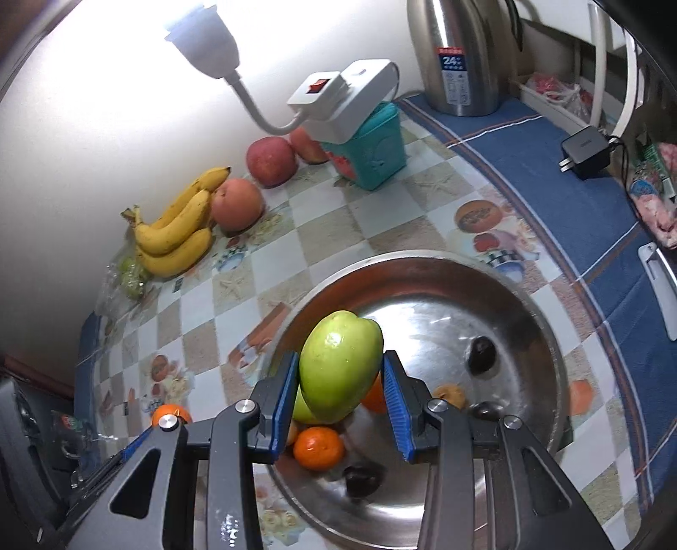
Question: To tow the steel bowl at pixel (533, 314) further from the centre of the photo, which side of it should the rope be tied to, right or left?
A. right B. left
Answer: A. right

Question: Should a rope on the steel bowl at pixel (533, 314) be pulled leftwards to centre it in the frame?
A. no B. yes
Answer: B. yes

